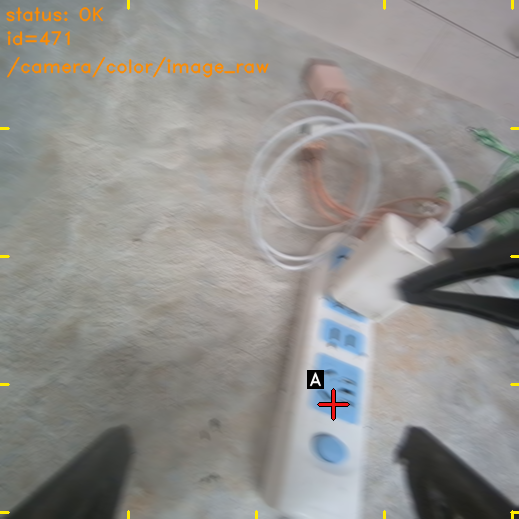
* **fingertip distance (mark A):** 0.104m
